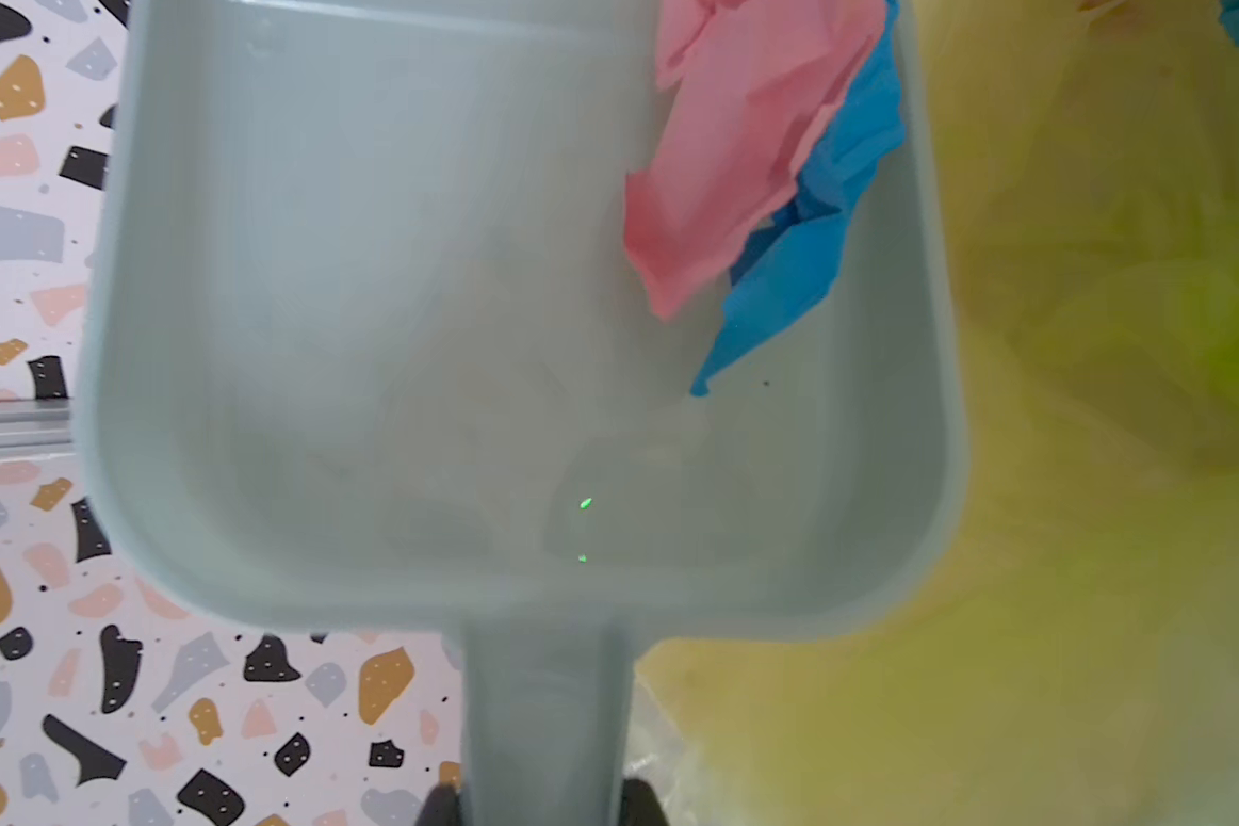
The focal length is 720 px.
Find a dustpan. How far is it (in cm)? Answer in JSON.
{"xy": [363, 118], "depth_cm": 12.7}
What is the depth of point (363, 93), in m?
0.127
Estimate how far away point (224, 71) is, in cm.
12.4
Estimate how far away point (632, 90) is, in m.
0.132
